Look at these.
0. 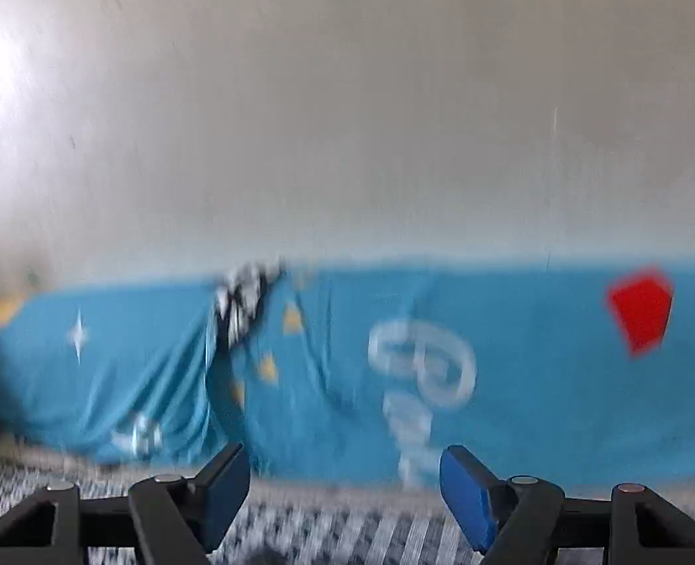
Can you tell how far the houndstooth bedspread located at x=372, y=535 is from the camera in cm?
31.0 centimetres

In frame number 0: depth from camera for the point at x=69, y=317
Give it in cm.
46.6 centimetres

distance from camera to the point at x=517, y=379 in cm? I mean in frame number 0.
33.2 centimetres

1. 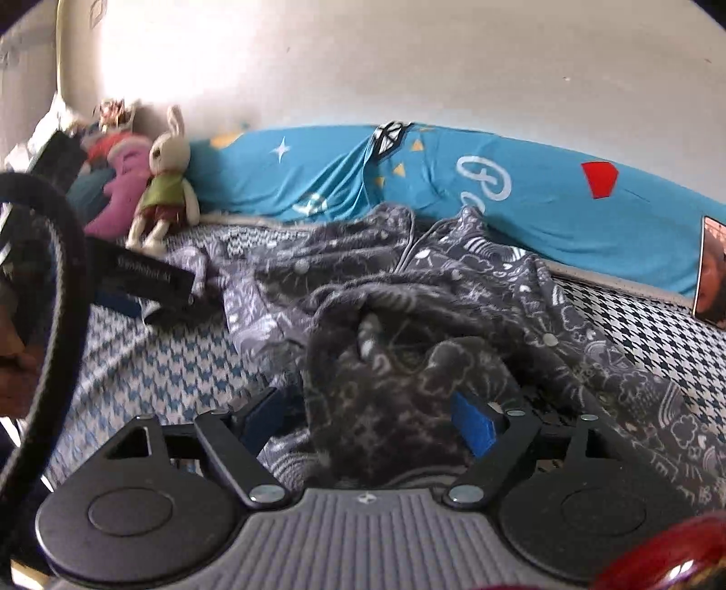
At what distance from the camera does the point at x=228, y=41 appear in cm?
52.2 centimetres

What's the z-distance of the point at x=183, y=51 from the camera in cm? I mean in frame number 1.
56.7 centimetres

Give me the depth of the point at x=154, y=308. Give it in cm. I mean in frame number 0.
43.3 centimetres

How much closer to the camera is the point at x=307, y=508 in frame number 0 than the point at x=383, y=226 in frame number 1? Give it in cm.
7.7 centimetres

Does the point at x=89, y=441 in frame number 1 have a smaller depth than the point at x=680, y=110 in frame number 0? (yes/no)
Yes

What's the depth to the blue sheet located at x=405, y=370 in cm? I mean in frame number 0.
35.5 centimetres

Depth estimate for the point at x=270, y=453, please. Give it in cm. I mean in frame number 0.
38.3 centimetres

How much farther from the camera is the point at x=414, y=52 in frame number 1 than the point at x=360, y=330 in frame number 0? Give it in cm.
5.8 centimetres

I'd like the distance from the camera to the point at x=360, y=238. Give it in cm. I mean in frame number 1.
40.9 centimetres

